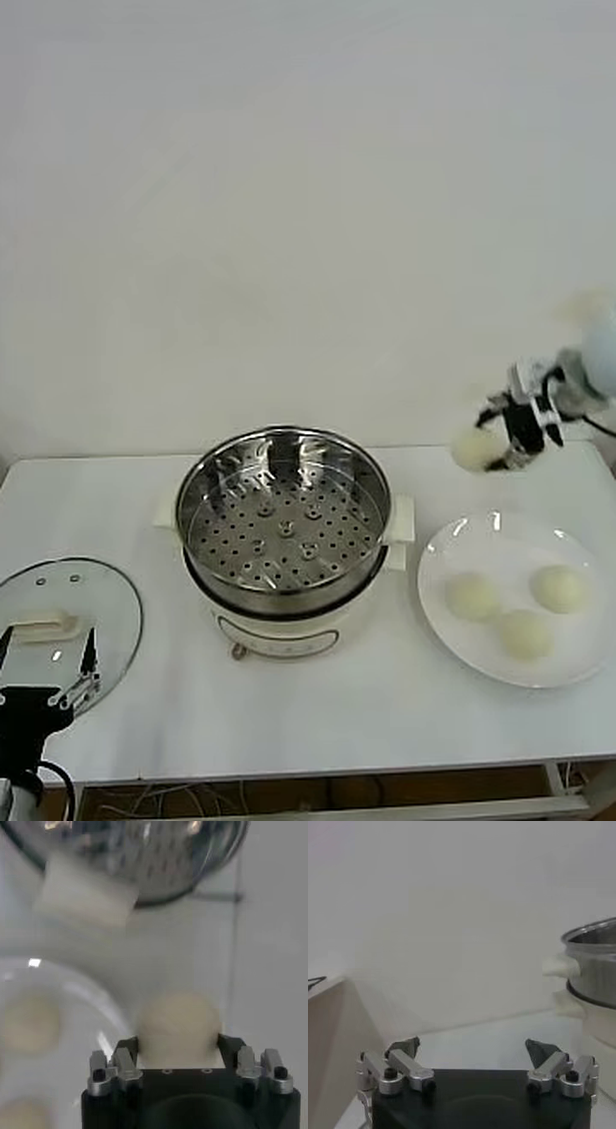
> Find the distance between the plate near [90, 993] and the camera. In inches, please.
16.8 inches
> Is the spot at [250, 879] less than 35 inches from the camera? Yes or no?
Yes
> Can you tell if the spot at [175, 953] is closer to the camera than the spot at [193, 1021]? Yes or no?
No
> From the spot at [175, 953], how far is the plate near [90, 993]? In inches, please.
7.3 inches
